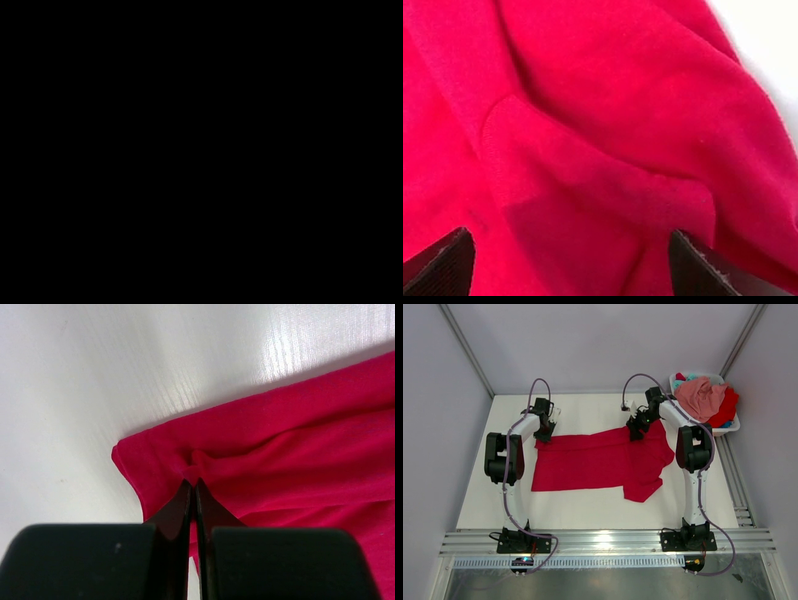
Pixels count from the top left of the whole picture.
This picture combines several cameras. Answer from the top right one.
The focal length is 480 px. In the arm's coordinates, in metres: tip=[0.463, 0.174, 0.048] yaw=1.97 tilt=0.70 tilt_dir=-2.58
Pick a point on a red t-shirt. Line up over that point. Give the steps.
Red t-shirt: at (588, 196)
Going straight down, the gripper lands at: (574, 227)
Error right in the picture ~ 0.004 m
Error up in the picture ~ 0.012 m
Picture right, in the arm's axes = (cos(yaw), sin(yaw)) = (cos(1.97), sin(1.97)) = (-0.389, 0.921)
Picture up, in the arm's axes = (-sin(yaw), cos(yaw)) = (-0.921, -0.389)
Move = error right * picture right + error up * picture up = 0.004 * (-0.389, 0.921) + 0.012 * (-0.921, -0.389) = (-0.013, -0.001) m
Target = tip + move = (0.463, 0.174) + (-0.013, -0.001) = (0.450, 0.173) m
Length of the move = sqrt((-0.013)**2 + (-0.001)**2) = 0.013 m
Lined up before the move (within 0.02 m)? 0.013 < 0.02, so yes
